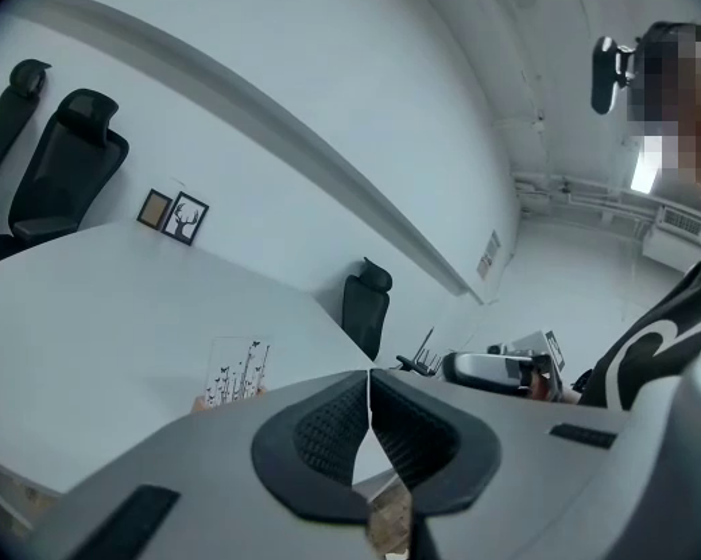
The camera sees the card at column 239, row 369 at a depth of 22.7 cm.
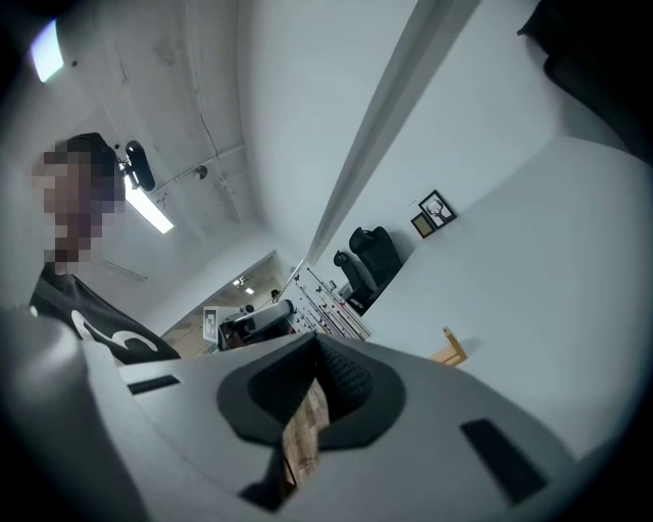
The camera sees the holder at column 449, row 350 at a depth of 18.1 cm.
